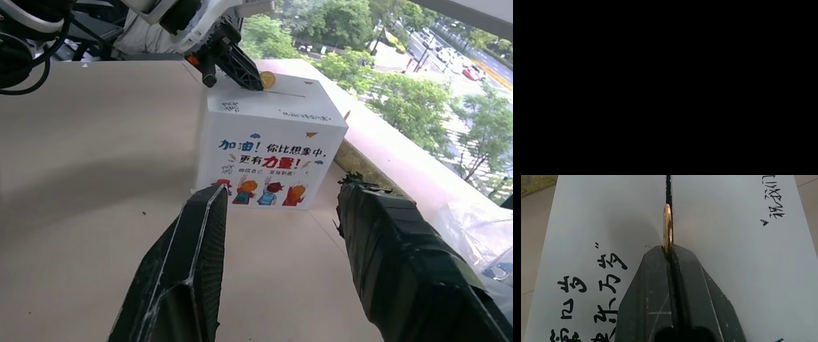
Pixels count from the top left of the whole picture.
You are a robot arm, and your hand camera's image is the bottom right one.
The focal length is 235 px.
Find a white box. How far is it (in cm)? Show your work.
Location: (716, 274)
Edges: (545, 239), (811, 239)
Size in pixels = 811 - 545 = 266 px
Actual size ≈ 12.0 cm
Depth = focal length * actual size / size in pixels = 235 * 12.0 / 266 = 10.6 cm
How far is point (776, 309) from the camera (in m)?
0.09
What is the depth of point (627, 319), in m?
0.06
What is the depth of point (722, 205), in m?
0.11
